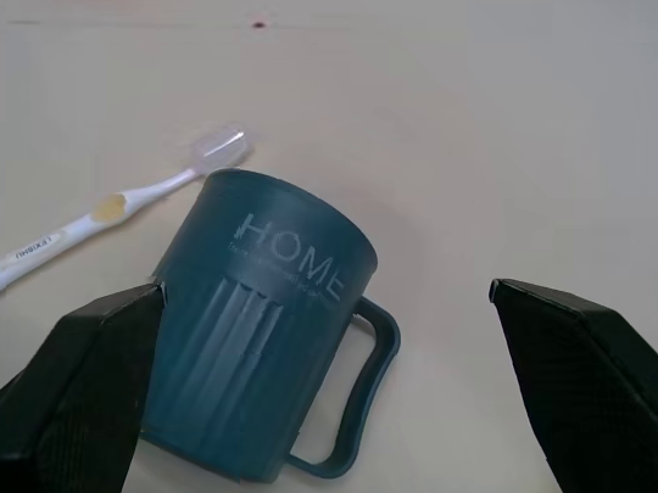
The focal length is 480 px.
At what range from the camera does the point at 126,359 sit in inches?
2.98

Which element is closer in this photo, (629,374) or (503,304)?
(629,374)

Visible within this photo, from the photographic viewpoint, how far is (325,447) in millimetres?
181

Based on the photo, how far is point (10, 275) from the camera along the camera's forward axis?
7.55 inches

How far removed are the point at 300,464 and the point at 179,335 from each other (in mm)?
66

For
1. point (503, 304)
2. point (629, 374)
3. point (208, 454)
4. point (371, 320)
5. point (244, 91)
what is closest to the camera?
point (629, 374)

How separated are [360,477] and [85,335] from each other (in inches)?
5.61

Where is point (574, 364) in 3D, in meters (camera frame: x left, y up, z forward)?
(-0.036, -0.018, 0.072)

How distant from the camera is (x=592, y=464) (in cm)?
7.0

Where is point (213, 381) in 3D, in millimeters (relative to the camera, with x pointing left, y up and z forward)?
(36, -42, 146)

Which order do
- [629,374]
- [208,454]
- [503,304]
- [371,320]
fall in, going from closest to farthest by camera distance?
[629,374], [503,304], [208,454], [371,320]

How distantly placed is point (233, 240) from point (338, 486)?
0.10 meters

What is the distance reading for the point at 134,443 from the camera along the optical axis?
81 mm

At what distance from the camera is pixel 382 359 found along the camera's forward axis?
0.19m

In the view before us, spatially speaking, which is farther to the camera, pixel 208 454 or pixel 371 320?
pixel 371 320

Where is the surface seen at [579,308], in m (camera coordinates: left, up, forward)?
(-0.039, -0.010, 0.075)

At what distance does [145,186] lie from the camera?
220 millimetres

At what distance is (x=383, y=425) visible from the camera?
0.19 metres

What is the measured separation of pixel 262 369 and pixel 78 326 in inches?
3.47

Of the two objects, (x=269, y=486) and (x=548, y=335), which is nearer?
(x=548, y=335)

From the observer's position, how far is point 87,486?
6.3 cm

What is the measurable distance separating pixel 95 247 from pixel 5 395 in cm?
16.3
